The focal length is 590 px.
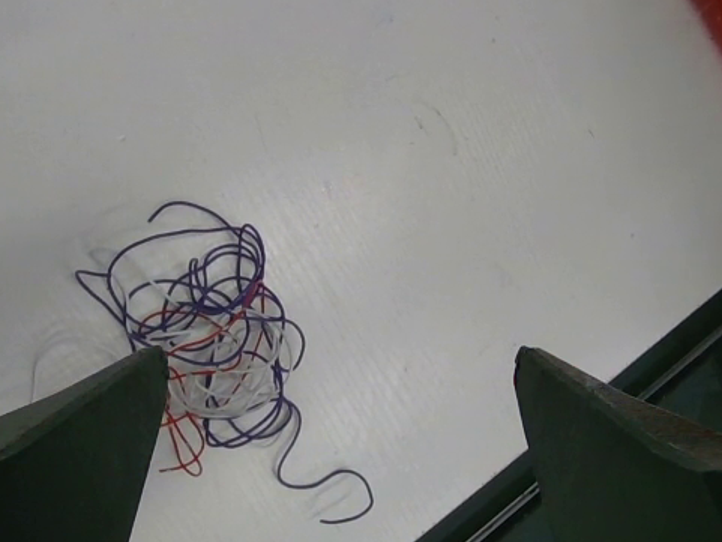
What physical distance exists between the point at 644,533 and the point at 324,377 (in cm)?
28.3

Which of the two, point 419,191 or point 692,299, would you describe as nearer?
point 419,191

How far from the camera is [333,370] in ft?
1.186

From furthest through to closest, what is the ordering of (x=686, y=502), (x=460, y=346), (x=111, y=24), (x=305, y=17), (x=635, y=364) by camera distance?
(x=635, y=364) > (x=460, y=346) > (x=305, y=17) > (x=111, y=24) > (x=686, y=502)

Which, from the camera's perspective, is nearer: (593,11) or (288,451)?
(288,451)

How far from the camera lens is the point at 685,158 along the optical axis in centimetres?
47.7

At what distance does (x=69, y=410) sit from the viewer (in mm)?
98

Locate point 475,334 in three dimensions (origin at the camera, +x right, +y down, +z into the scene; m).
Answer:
(0.077, 0.043, 0.399)

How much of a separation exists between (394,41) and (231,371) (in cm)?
23.2

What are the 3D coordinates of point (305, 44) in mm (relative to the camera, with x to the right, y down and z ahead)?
(-34, -138, 362)

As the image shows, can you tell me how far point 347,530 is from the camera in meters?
0.360

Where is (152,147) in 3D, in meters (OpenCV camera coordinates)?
(-0.116, -0.068, 0.327)

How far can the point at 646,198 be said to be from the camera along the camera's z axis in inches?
18.11

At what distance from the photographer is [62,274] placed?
1.007 feet

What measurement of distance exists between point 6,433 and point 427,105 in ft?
1.136

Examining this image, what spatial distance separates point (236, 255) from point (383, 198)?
0.331ft

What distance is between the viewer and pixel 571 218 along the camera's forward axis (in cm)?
43.3

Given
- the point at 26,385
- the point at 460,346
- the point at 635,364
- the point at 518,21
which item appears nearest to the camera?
the point at 26,385

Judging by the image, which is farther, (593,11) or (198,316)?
(593,11)

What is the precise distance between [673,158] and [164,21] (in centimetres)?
38.7

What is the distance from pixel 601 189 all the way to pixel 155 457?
0.358 meters

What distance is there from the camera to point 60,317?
30.6 centimetres

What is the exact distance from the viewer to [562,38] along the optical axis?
435 mm
